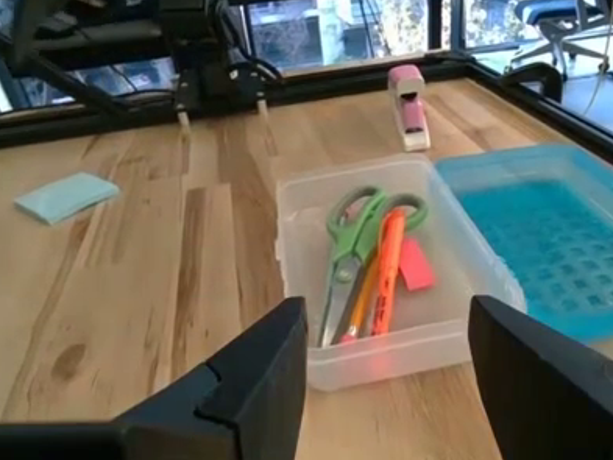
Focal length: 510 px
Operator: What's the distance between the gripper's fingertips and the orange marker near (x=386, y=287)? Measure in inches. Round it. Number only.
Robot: 9
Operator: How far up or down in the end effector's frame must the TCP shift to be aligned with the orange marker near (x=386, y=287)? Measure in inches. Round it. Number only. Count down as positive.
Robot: 4
